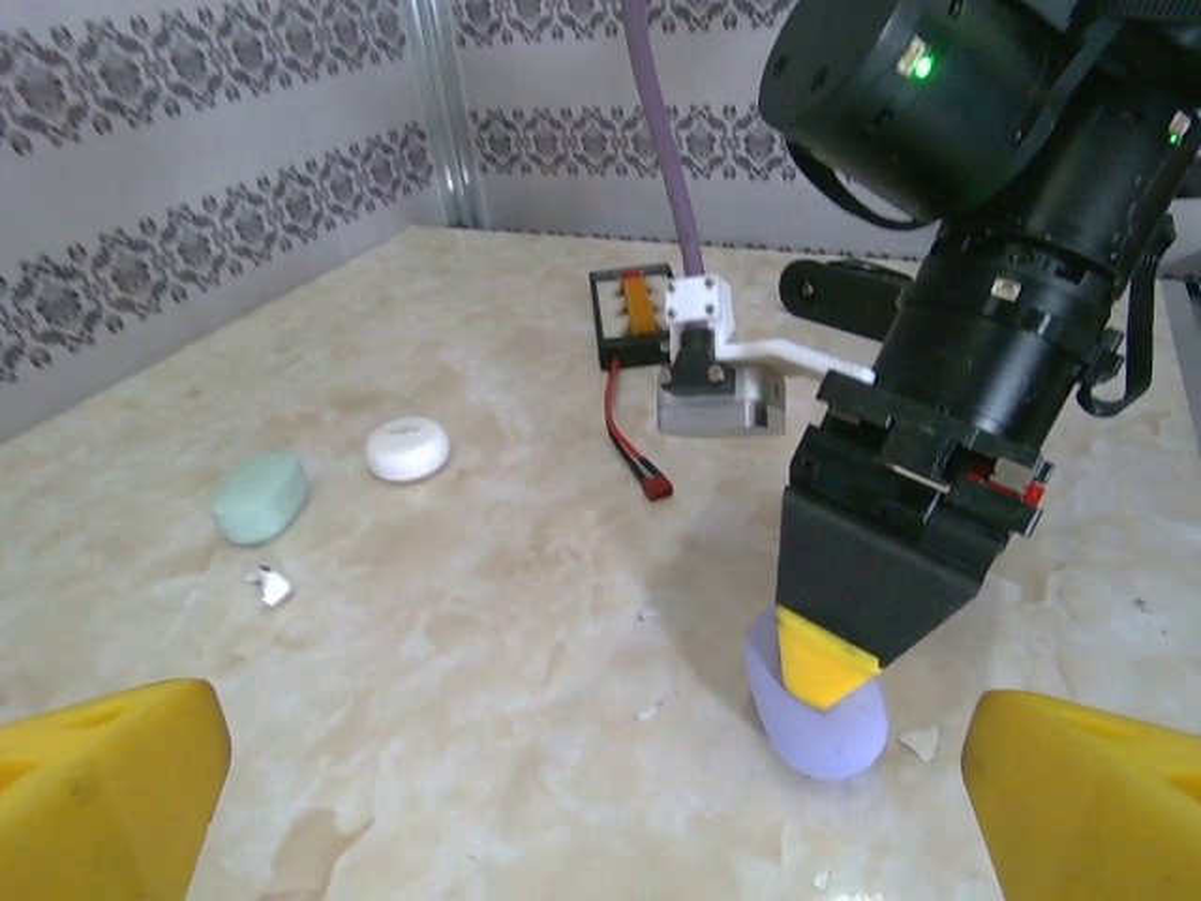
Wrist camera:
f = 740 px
(1) which of the tiny whitish earbud and the red-tipped lead does the camera see from farther away
Solution: the red-tipped lead
(2) Looking at the picture, what's the actual width of the white case @ (x=406, y=447)?
Solution: about 4.8 centimetres
(3) What's the distance to the white case @ (x=406, y=447) from the camera position?
Solution: about 42.0 centimetres
(4) How far into the scene is the mint case @ (x=259, y=496), counting from the camera?
Solution: about 38.5 centimetres
